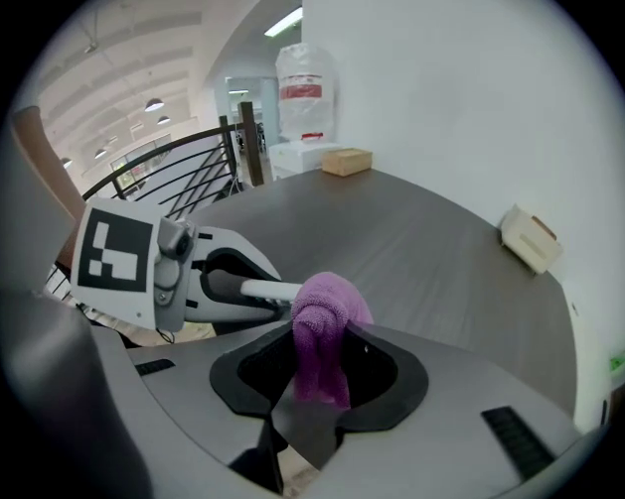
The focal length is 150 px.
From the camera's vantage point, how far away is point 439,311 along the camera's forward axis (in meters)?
0.179

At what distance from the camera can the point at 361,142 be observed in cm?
61.9

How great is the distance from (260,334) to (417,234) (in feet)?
1.212

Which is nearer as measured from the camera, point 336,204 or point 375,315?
point 375,315

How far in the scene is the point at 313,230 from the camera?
320 millimetres

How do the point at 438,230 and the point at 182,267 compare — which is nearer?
the point at 182,267

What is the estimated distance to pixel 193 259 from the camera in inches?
4.90

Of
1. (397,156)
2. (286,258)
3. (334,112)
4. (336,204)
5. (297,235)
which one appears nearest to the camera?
(286,258)

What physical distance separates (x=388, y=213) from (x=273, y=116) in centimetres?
444.1

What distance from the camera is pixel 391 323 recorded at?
0.178 metres

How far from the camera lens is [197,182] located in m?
2.080

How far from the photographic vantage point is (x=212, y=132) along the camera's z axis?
124.2 centimetres

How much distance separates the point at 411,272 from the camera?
0.234 metres

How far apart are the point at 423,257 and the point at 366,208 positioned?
0.194 m

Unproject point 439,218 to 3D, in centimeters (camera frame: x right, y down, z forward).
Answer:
(37.7, -9.1, 35.5)

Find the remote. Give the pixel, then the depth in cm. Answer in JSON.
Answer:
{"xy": [265, 288], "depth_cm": 15.7}

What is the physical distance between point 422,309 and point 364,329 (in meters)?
0.174

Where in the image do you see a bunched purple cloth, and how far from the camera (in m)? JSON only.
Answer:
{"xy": [322, 328], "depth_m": 0.088}

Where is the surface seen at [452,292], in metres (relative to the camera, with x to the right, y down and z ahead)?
(0.247, 0.077, 0.199)
